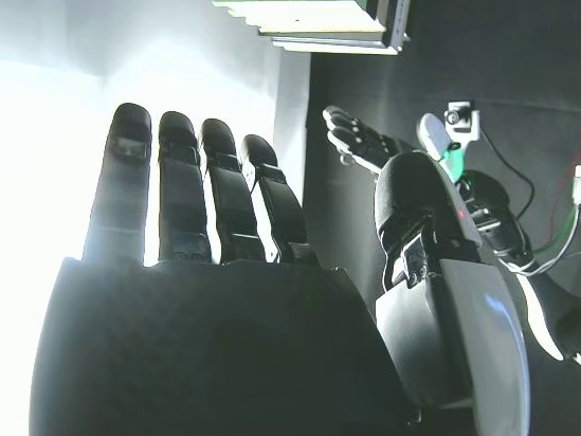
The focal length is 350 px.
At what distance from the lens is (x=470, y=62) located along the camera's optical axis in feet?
2.747

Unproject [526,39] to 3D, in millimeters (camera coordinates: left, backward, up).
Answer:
(-531, -785, 403)

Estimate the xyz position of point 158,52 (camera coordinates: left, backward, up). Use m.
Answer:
(0.208, -0.590, 0.260)

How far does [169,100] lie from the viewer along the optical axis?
623 millimetres

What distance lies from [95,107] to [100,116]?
0.045 ft

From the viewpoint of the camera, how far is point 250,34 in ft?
2.447

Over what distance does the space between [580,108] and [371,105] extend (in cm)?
47.4

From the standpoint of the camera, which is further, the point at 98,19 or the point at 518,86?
the point at 518,86

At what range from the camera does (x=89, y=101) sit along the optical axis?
516 millimetres

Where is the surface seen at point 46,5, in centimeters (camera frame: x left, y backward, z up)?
(29.6, -45.5, 25.7)

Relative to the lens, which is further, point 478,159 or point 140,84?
point 478,159

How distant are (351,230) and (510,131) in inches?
17.97

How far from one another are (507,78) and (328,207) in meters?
0.530

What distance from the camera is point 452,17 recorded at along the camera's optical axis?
832 millimetres

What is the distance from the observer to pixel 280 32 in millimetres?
479

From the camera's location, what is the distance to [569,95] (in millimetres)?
770

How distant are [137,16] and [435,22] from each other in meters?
0.661

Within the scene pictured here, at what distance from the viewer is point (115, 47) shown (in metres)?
0.535

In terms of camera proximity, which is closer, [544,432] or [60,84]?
[60,84]

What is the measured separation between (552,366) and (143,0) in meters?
1.187

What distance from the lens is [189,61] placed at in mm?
644
